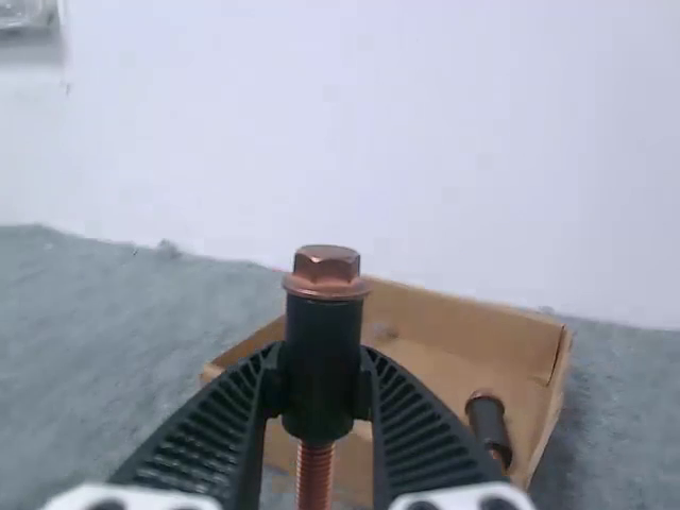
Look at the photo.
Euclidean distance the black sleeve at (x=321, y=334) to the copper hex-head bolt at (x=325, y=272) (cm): 1.4
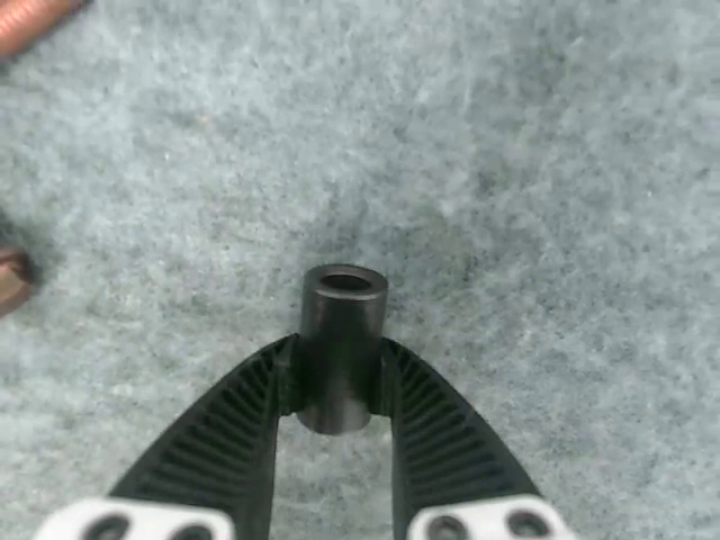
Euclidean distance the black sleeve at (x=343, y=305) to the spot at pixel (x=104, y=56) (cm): 8.0
